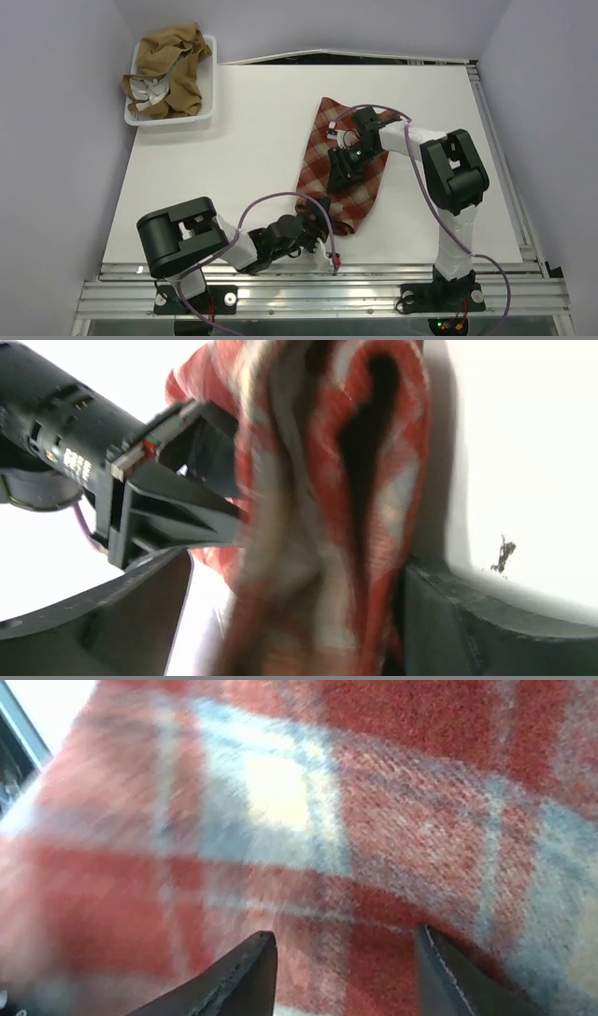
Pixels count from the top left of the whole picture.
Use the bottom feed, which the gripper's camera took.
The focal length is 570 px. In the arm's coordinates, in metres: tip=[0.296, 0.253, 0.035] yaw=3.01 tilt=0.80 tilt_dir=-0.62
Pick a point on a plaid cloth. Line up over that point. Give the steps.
Plaid cloth: at (477, 737)
Where the gripper would land: (359, 933)
Gap right in the picture ≈ 0.029 m
Gap up in the picture ≈ 0.059 m
Picture right, in the arm's axes = (cos(yaw), sin(yaw)) = (cos(3.01), sin(3.01)) = (-0.991, 0.131)
Picture up, in the arm's axes = (-sin(yaw), cos(yaw)) = (-0.131, -0.991)
Move = gap right · picture right + gap up · picture up = 0.029 · (-0.991, 0.131) + 0.059 · (-0.131, -0.991) = (-0.036, -0.055) m
Target = tip + move = (0.296, 0.253) + (-0.036, -0.055) = (0.260, 0.198) m
Distance to move = √((-0.036)² + (-0.055)²) = 0.066 m
Lined up already (within 0.02 m)? 0.066 ≥ 0.02, so no
